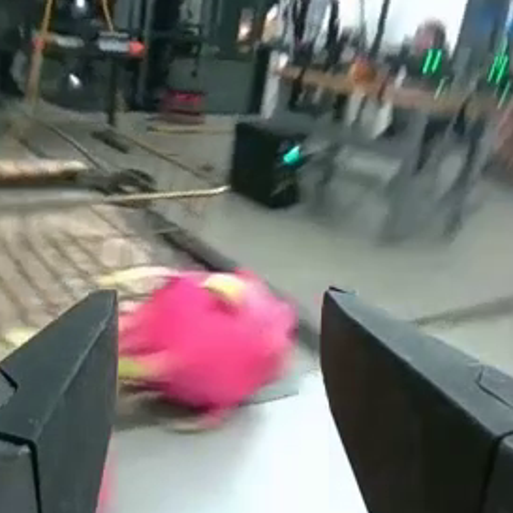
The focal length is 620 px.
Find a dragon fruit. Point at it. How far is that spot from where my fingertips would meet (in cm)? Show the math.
Where the fingertips would meet: at (234, 320), depth ≈ 10.9 cm
Dragon fruit: at (207, 341), depth ≈ 36.3 cm
Forward = object depth - fingertip depth = 36.3 - 10.9 = 25.4 cm
Right of the fingertips ≈ 0.9 cm
Down from the fingertips ≈ 5.6 cm
Total distance = √(forward² + right² + down²) = √(25.4² + 0.9² + 5.6²) = 26.0 cm
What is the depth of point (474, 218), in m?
4.061
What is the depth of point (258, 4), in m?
5.182
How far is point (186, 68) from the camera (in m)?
5.193
